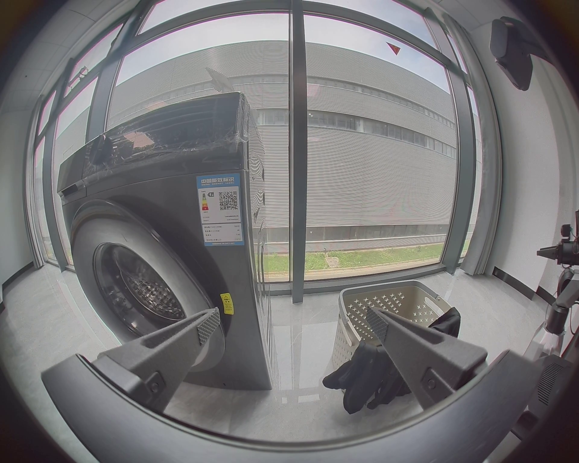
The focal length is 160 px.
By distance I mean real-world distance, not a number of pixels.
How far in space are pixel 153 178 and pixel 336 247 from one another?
97.7 cm

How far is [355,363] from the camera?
0.284 meters

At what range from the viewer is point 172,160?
18.4 cm

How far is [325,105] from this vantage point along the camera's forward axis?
0.723 m

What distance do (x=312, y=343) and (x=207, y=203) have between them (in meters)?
0.743

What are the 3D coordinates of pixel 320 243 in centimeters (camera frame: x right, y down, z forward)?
(20.0, 7.5, 97.4)

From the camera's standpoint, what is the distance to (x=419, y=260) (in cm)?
111.3

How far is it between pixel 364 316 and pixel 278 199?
2.296 feet

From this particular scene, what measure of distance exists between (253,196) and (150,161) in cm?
18.0

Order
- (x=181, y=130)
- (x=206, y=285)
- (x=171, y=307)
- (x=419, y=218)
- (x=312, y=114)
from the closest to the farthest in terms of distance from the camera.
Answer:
(x=181, y=130) < (x=206, y=285) < (x=171, y=307) < (x=312, y=114) < (x=419, y=218)

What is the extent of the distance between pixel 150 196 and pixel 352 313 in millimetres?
676

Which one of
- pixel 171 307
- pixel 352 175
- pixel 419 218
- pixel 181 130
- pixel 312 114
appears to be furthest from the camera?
pixel 419 218

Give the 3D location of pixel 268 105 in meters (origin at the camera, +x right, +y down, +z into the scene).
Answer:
(-0.111, -0.689, 0.711)

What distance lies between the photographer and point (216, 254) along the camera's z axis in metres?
0.239

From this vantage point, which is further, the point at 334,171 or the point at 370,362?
the point at 334,171

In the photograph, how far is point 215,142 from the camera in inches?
7.12

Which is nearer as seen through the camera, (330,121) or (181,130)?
(181,130)

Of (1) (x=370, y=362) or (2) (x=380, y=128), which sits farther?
(2) (x=380, y=128)

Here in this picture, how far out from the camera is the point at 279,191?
2.762 ft

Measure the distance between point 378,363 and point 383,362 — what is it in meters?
0.013

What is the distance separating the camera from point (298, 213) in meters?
0.747

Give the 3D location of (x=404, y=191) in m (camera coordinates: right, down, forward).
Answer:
(0.806, -0.280, 0.917)

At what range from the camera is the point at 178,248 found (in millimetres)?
211
